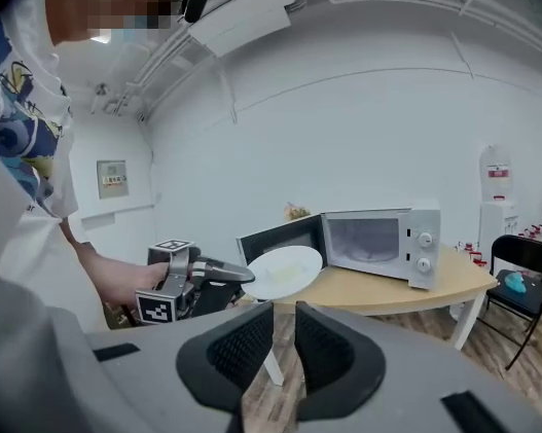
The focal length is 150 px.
I want to know how far the spot at (259, 103) is from the camera. Roughly is fine.
=> 145 centimeters
I want to know how far the spot at (190, 105) is from the camera. Roughly is fine.
=> 182 centimeters
I want to know how far the spot at (177, 216) is from the camera. Roughly is fine.
=> 204 centimeters
I want to know how far the spot at (316, 284) is from the camera. Roughly is fine.
=> 53 centimeters
I want to know how far the spot at (301, 238) is from the camera. Roughly is fine.
=> 57 centimeters
I want to know how far the spot at (349, 192) is from the camera. Roughly is fine.
=> 118 centimeters
How far does the camera sit from the spot at (383, 101)? Roughly is fine.
=> 99 centimeters
